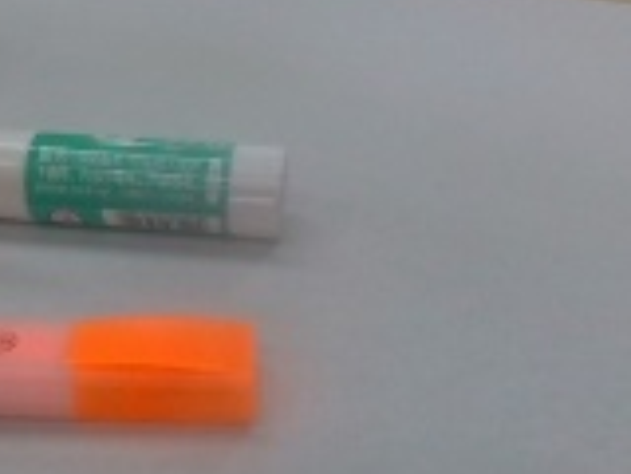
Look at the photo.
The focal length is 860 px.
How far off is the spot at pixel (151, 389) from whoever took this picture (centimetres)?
I'd estimate 17.6 cm.

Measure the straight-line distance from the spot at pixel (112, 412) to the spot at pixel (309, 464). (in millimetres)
It's about 43 mm.

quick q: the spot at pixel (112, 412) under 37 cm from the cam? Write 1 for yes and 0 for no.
1

